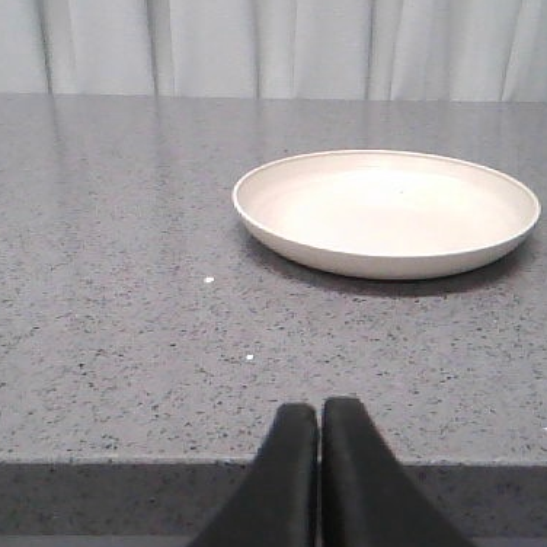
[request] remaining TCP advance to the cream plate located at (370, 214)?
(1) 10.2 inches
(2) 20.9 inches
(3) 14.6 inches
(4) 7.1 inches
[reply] (3) 14.6 inches
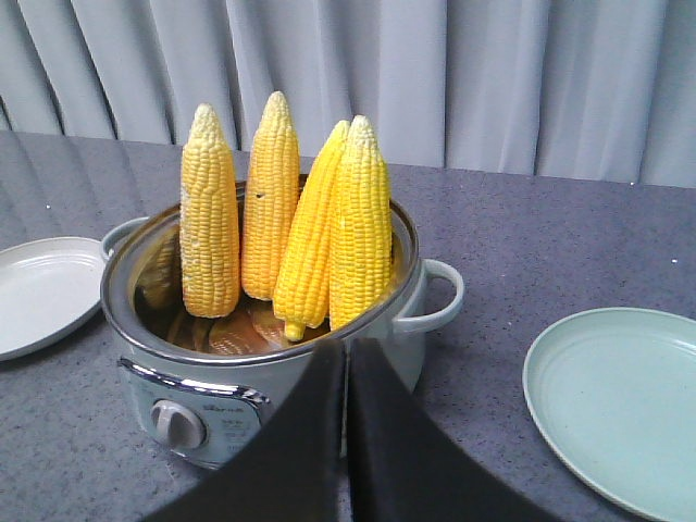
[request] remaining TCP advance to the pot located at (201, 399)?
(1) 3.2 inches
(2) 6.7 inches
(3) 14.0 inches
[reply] (2) 6.7 inches
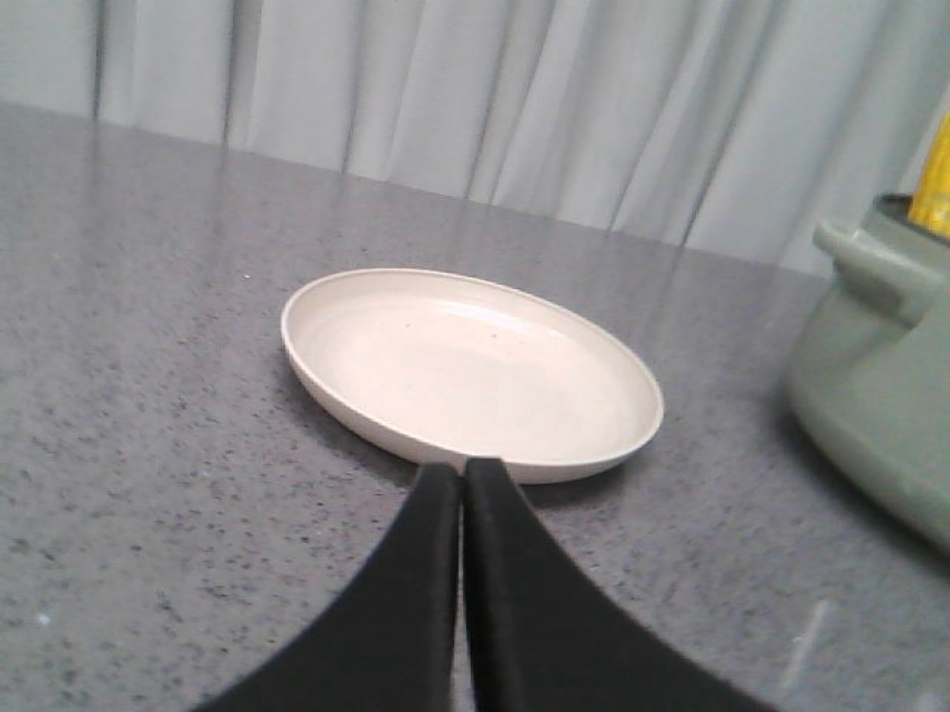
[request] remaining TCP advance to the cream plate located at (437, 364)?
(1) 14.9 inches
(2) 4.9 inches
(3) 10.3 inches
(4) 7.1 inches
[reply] (3) 10.3 inches
